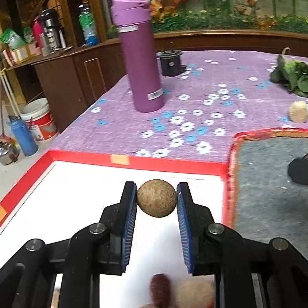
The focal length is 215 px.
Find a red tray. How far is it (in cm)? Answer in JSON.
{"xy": [90, 158], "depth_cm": 29.6}
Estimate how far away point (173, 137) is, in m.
0.342
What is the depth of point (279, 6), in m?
1.066
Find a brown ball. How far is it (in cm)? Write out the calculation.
Pixel: (156, 198)
Edge pixels: (156, 178), (156, 217)
Apparent span = 217 − 178 = 39 px
Physical span ≈ 2.1 cm
Depth = focal length × physical span / apparent span = 215 × 2.1 / 39 = 11.6 cm
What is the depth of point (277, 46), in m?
1.133
